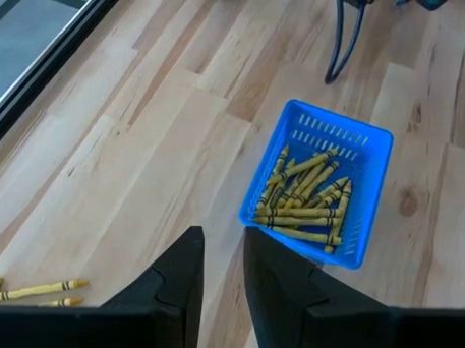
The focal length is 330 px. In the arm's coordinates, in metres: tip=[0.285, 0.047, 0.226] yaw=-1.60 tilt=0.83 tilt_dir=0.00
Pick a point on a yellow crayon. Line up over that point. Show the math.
Yellow crayon: pixel (67, 285)
Where the gripper would land: (215, 319)
Gap right in the picture ≈ -0.147 m
Gap up in the picture ≈ 0.031 m
Picture right, in the arm's axes = (cos(yaw), sin(yaw)) = (cos(-1.60), sin(-1.60)) = (-0.029, -1.000)
Picture up, in the arm's axes = (-sin(yaw), cos(yaw)) = (1.000, -0.029)
Move = gap right × picture right + gap up × picture up = -0.147 × (-0.029, -1.000) + 0.031 × (1.000, -0.029) = (0.035, 0.146) m
Goal = tip + move = (0.285, 0.047) + (0.035, 0.146) = (0.320, 0.193) m
Distance to move = √(0.035² + 0.146²) = 0.150 m
Lined up before the move (within 0.02 m)? 0.150 ≥ 0.02, so no
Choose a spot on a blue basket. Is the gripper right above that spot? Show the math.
Blue basket: pixel (311, 128)
Where the gripper would land: (215, 319)
Gap right in the picture ≈ 0.112 m
Gap up in the picture ≈ 0.193 m
Picture right, in the arm's axes = (cos(yaw), sin(yaw)) = (cos(-1.60), sin(-1.60)) = (-0.029, -1.000)
Picture up, in the arm's axes = (-sin(yaw), cos(yaw)) = (1.000, -0.029)
Move = gap right × picture right + gap up × picture up = 0.112 × (-0.029, -1.000) + 0.193 × (1.000, -0.029) = (0.190, -0.118) m
Goal = tip + move = (0.285, 0.047) + (0.190, -0.118) = (0.475, -0.071) m
Distance to move = √(0.190² + (-0.118)²) = 0.224 m
Lined up (within 0.02 m)? 0.224 ≥ 0.02, so no
